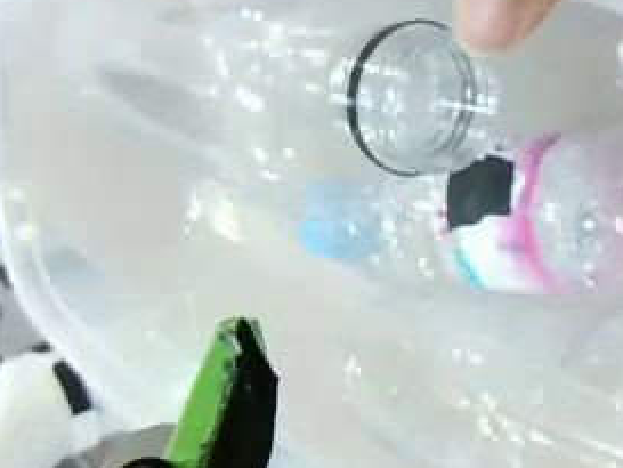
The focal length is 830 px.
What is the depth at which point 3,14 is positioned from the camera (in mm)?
347

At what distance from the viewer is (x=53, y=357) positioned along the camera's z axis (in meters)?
0.81

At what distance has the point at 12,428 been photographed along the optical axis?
0.76 m

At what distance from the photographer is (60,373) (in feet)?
2.63

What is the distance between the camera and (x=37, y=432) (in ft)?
2.54

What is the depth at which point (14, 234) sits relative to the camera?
0.39 meters

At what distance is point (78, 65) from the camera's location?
37.0 centimetres

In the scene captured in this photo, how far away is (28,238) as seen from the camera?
39.2 centimetres

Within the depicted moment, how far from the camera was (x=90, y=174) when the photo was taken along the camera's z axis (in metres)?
0.39
